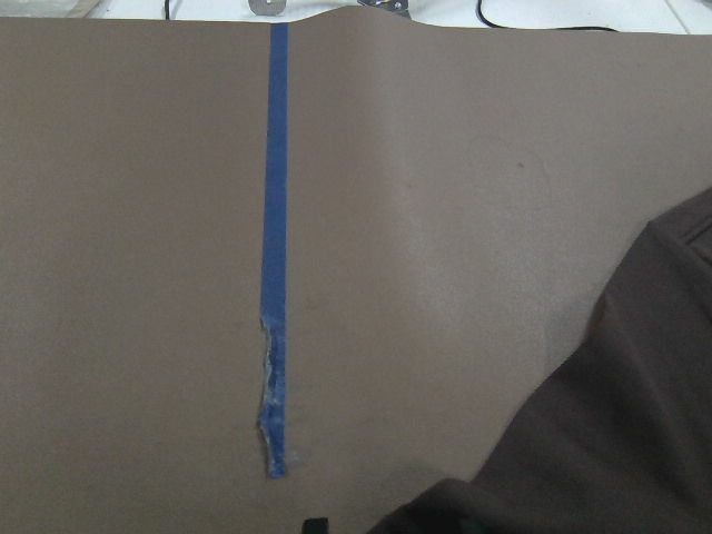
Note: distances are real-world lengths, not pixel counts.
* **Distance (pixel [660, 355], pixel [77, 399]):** 22.2 cm.
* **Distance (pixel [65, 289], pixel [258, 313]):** 7.8 cm.
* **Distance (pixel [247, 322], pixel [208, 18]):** 39.8 cm.
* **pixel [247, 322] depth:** 20.3 cm.
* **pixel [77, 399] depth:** 18.3 cm.
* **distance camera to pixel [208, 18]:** 48.9 cm.
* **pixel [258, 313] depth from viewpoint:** 20.6 cm.
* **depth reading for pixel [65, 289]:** 20.6 cm.
